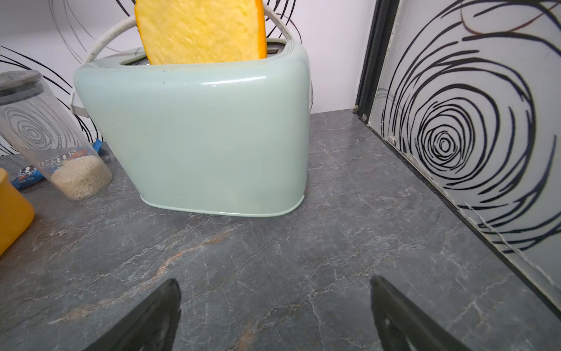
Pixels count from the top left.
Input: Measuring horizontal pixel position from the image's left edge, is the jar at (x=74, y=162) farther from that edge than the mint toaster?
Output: No
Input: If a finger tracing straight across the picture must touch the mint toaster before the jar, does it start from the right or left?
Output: Right
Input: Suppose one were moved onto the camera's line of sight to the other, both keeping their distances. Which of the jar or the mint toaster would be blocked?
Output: The jar
